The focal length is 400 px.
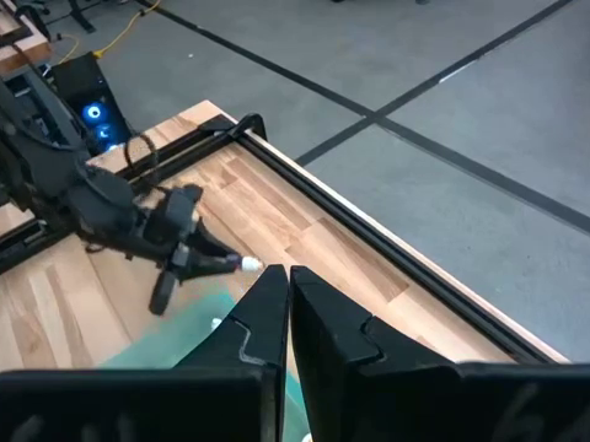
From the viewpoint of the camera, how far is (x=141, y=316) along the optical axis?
1.828ft

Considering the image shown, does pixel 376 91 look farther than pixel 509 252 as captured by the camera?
Yes

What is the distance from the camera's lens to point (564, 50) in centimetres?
243.1

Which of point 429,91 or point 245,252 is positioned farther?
point 429,91

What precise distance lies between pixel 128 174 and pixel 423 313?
57.4 centimetres

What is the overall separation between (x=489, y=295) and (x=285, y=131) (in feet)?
4.254

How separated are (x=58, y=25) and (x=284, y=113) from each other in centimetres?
308.5

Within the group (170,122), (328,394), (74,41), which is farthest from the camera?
(74,41)

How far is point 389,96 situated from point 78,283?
2.108 meters

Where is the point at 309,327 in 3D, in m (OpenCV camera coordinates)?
(0.003, 0.023, 0.086)

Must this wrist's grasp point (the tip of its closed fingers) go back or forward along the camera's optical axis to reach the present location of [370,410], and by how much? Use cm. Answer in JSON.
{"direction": "back", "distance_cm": 5.3}

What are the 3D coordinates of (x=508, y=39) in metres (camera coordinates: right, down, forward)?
(1.313, -1.124, 2.598)

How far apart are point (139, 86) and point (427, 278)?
2796 mm

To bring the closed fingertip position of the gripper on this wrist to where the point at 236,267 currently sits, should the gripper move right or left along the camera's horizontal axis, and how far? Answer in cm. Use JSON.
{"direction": "left", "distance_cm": 7.9}

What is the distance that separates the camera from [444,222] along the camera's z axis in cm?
170.1

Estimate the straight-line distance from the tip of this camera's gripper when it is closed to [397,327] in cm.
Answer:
44.0

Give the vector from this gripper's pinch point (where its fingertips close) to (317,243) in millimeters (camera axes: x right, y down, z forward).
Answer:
(33, 16, 505)

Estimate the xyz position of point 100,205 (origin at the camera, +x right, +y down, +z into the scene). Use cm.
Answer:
(-21.0, -1.7, 41.3)

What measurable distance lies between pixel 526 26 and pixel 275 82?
163.7 cm

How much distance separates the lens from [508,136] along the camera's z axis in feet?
6.568

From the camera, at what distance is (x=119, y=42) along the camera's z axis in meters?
3.374

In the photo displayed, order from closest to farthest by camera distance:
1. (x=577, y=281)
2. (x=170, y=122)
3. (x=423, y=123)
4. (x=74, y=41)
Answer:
1. (x=170, y=122)
2. (x=577, y=281)
3. (x=423, y=123)
4. (x=74, y=41)

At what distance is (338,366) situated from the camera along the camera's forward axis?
0.226 feet

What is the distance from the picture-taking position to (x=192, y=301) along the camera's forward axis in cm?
56.5

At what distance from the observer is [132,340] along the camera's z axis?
533 mm

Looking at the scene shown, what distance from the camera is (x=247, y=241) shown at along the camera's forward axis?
0.632 meters

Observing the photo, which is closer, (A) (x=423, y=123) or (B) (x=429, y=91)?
(A) (x=423, y=123)
